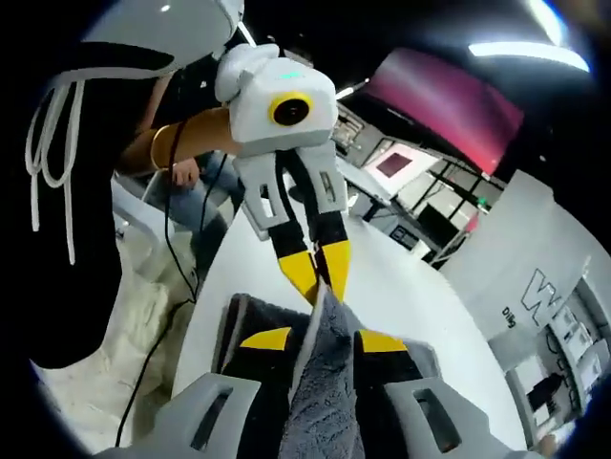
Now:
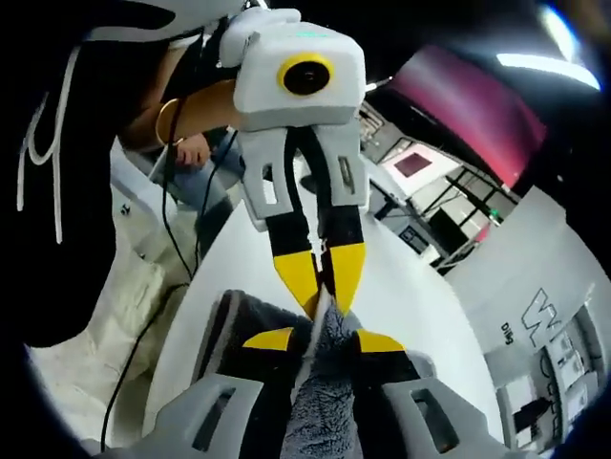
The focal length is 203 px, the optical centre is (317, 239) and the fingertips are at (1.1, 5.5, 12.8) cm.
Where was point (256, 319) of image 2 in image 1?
[262, 318]
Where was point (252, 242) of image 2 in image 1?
[252, 250]
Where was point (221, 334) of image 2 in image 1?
[233, 335]
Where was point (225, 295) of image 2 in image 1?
[233, 300]
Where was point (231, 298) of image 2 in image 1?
[239, 301]
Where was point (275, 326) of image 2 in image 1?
[277, 324]
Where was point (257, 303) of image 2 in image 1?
[262, 304]
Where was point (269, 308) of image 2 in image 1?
[273, 308]
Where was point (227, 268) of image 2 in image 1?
[232, 275]
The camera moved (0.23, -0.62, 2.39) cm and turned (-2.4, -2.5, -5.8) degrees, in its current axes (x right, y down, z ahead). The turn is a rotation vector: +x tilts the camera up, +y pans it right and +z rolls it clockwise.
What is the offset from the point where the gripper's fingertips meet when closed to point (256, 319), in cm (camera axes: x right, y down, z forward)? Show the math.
In image 1: (262, 318)
Lens distortion: small
With the camera's turn undone = (262, 318) rotated by (2.4, 2.5, 5.8) degrees = (265, 302)
Shift in y = 302 - 319 = -17 px
Pixels from centre = 302 - 239 = 63 px
Depth = (focal length · move down - pixels from centre · move ahead) / shift = (203 · (-0.62) - 63 · 2.39) / (-17) = (-125.86 - 150.57) / (-17) = -276.43 / (-17) = 16.3 cm
Right of the camera ≈ -5.4 cm
Down from the camera ≈ 7.1 cm
Offset = (right, down, depth) - fingertips = (-5.4, 7.1, 16.3) - (1.1, 5.5, 12.8) = (-6.5, 1.6, 3.5) cm
Between the fingers? no
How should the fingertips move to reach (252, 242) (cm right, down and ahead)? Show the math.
In image 1: (252, 250)
Lens distortion: small
With the camera's turn undone = (252, 250) rotated by (2.4, 2.5, 5.8) degrees = (261, 235)
Shift in x = 261 - 252 = 9 px, too small to triangulate
Estimated depth ≈ 24.7 cm
Right of the camera ≈ -8.2 cm
Down from the camera ≈ 0.4 cm
Offset = (right, down, depth) - fingertips = (-8.2, 0.4, 24.7) - (1.1, 5.5, 12.8) = (-9.3, -5.1, 11.9) cm
Between the fingers? no
